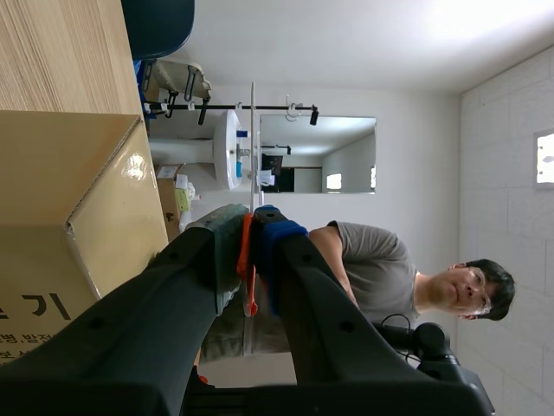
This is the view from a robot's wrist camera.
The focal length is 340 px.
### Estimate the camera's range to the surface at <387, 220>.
8 feet.

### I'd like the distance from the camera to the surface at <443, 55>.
6 feet.

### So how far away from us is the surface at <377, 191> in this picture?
8 feet.

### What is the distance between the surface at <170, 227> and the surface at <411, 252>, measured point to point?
6 feet.

